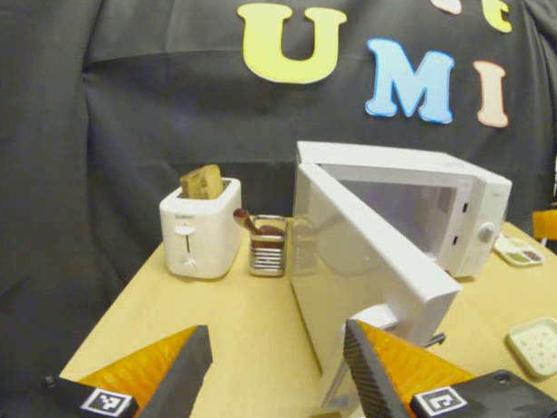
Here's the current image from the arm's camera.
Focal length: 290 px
Between the spot at pixel (218, 217) and the spot at pixel (53, 276), the nearer to the camera turns out to be the spot at pixel (218, 217).
The distance between the lens and the spot at pixel (114, 289) is 90.1 cm.
Straight-line distance, the spot at pixel (107, 104) to the spot at pixel (353, 308): 90.2 cm.
The Euclidean distance from the spot at pixel (218, 217) to the spot at pixel (99, 166) measures 56.2 cm.
The photo places the spot at pixel (107, 104) at a depth of 72.6 cm.
Between the spot at pixel (99, 166) and the spot at pixel (353, 308), the one lying at greater depth is the spot at pixel (99, 166).
